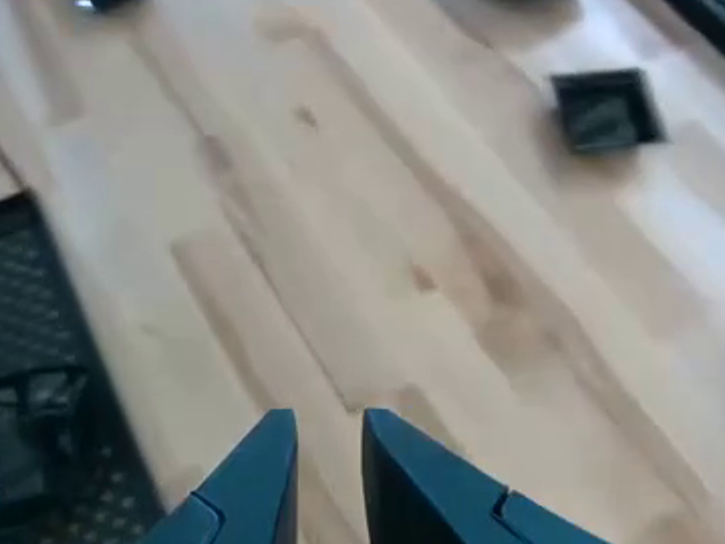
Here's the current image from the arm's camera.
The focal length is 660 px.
Edge to edge, the square black mini plate located at x=609, y=113 spans 0.063 metres.
The distance from the camera to the square black mini plate located at x=609, y=113 comes out to 0.435 metres.
